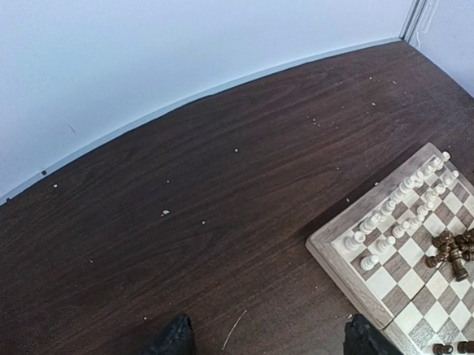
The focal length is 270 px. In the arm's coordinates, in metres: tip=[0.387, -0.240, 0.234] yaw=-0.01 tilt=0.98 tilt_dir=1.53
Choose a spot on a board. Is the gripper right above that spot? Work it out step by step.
Board: at (416, 303)
Spot straight below the gripper: (261, 337)
Gap right in the image: about 0.188 m
Gap up in the image: about 0.026 m
Image right, in the arm's axes = (cos(yaw), sin(yaw)) = (cos(-0.01), sin(-0.01)) = (1.000, -0.010)
Image up, in the arm's axes = (-sin(yaw), cos(yaw)) = (0.010, 1.000)
Move = gap right * image right + gap up * image up = 0.188 * (1.000, -0.010) + 0.026 * (0.010, 1.000) = (0.188, 0.024) m
Target = tip + move = (0.387, -0.240) + (0.188, 0.024) = (0.575, -0.216) m
Distance to move = sqrt(0.188^2 + 0.024^2) = 0.190 m
Lined up (within 0.02 m)? 0.190 >= 0.02, so no
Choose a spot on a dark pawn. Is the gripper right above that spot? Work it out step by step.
Dark pawn: at (440, 349)
Spot straight below the gripper: (261, 337)
Gap right in the image: about 0.212 m
Gap up in the image: about -0.038 m
Image right, in the arm's axes = (cos(yaw), sin(yaw)) = (cos(-0.01), sin(-0.01)) = (1.000, -0.010)
Image up, in the arm's axes = (-sin(yaw), cos(yaw)) = (0.010, 1.000)
Move = gap right * image right + gap up * image up = 0.212 * (1.000, -0.010) + (-0.038) * (0.010, 1.000) = (0.212, -0.040) m
Target = tip + move = (0.387, -0.240) + (0.212, -0.040) = (0.599, -0.280) m
Distance to move = sqrt(0.212^2 + (-0.040)^2) = 0.216 m
Lined up (within 0.02 m)? 0.216 >= 0.02, so no
